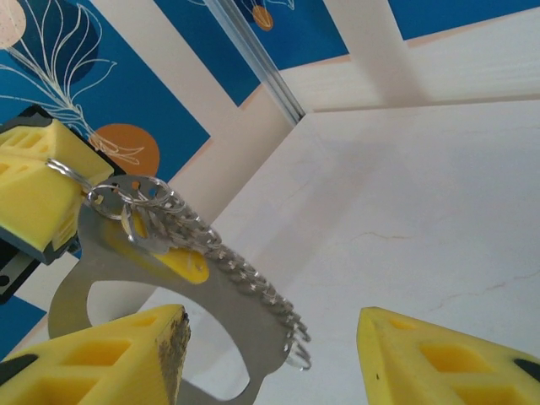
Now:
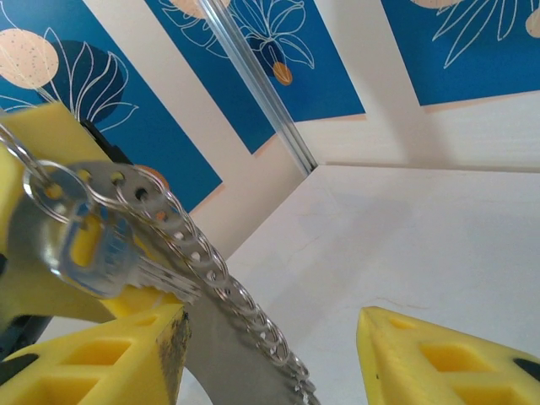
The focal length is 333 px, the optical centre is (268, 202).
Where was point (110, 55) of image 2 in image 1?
[80, 7]
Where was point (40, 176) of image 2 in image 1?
moved
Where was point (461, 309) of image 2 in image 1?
[441, 235]
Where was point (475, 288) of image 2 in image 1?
[455, 215]
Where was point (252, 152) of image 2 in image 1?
[238, 104]
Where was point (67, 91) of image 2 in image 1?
[40, 50]
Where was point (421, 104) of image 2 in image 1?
[404, 38]
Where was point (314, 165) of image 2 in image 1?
[301, 114]
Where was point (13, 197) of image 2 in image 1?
moved
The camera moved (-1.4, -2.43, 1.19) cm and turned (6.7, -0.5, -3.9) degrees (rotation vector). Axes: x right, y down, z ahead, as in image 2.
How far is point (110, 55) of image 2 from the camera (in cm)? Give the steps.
In image 1: (80, 7)
Lens distortion: small
With the camera's turn undone = (80, 7) rotated by (-6.7, 0.5, 3.9) degrees = (106, 46)
Disparity in y = 46 - 55 = -9 px, too small to triangulate
Depth ≈ 67.5 cm
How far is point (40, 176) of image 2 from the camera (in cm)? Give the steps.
In image 1: it moved, so can't triangulate
Depth ≈ 8.6 cm
